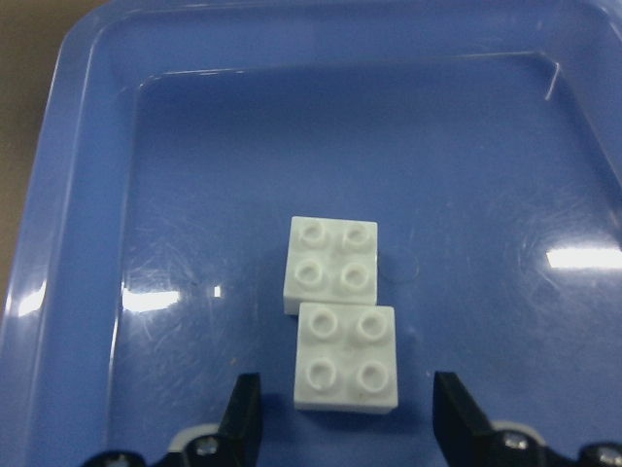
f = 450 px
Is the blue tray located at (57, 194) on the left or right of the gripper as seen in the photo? Left.
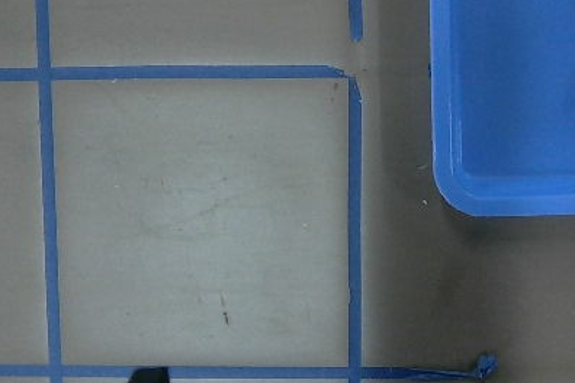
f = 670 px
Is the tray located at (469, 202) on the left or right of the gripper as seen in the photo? Right.
